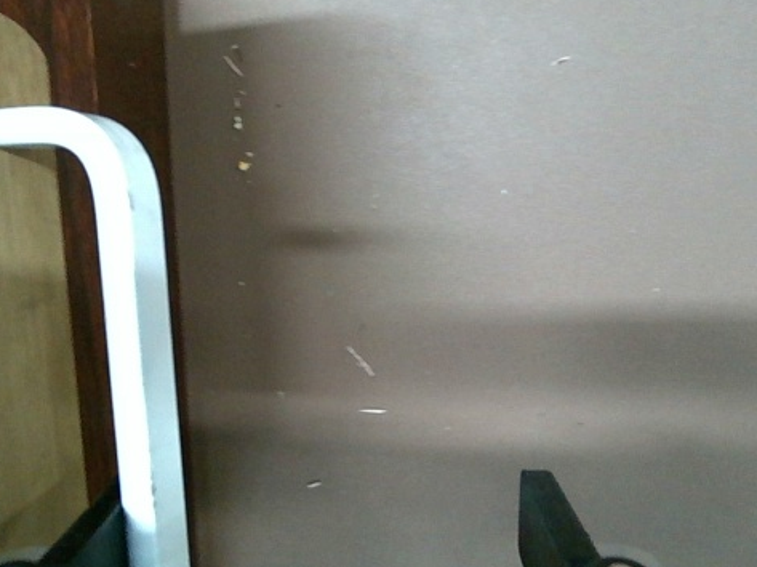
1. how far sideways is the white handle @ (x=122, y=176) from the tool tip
1.5 in left
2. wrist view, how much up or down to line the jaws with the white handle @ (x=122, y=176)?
3.2 in up
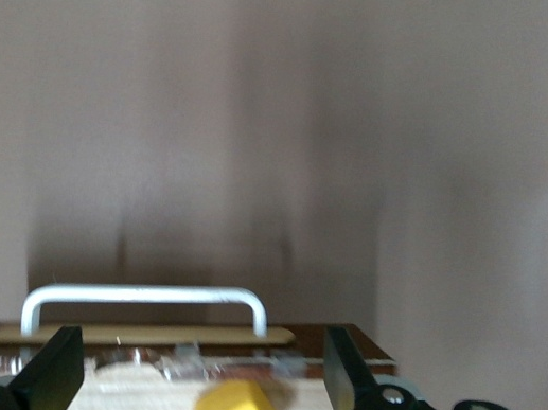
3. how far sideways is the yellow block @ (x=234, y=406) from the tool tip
0.5 in right
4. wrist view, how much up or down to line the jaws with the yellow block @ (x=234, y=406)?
4.0 in down
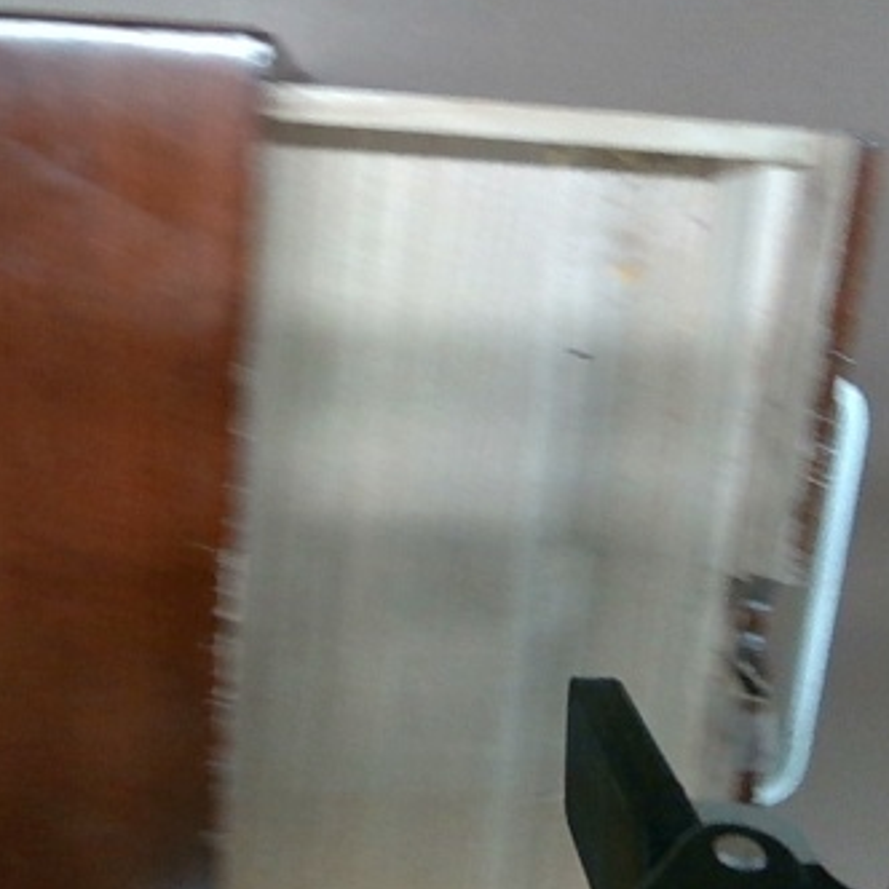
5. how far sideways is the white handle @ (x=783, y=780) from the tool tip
6.7 in right
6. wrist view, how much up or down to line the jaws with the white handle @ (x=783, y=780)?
4.8 in down
